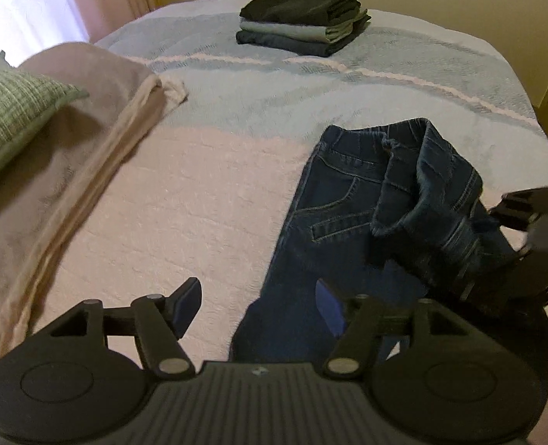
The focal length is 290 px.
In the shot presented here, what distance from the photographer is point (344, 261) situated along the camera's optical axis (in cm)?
31.0

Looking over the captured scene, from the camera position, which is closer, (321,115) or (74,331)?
(74,331)

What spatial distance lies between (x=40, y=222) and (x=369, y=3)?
182.2 cm

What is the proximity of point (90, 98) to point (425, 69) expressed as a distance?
0.693 m

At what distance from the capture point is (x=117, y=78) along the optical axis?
0.410 metres

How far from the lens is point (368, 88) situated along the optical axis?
497mm

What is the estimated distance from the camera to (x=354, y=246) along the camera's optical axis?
31.8 centimetres

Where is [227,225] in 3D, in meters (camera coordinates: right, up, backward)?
(-0.059, -0.003, -0.364)

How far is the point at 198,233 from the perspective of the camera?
14.20 inches

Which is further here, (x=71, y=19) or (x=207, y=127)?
(x=71, y=19)

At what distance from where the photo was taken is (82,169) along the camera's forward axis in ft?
1.144

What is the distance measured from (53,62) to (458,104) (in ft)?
2.709

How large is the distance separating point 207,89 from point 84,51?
0.283m

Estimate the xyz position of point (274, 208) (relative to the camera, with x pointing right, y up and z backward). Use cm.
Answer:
(0.0, 1.8, -37.1)

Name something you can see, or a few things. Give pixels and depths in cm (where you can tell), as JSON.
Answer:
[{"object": "jeans", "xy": [348, 216]}, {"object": "bed", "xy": [197, 200], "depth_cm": 38.7}, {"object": "blown-out curtained window", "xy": [15, 10]}]

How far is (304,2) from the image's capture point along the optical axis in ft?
1.779

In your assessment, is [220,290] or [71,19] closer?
[220,290]

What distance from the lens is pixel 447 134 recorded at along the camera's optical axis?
1.366 feet
